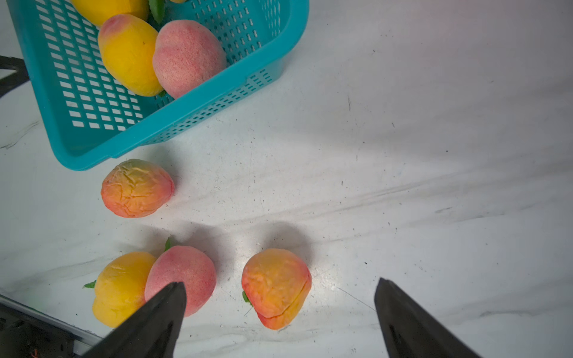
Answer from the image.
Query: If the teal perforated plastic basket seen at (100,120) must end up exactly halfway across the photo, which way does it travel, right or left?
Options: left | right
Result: right
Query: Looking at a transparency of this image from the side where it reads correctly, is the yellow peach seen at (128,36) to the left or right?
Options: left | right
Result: left
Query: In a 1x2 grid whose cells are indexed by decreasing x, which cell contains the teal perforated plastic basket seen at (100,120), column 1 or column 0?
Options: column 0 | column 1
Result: column 1
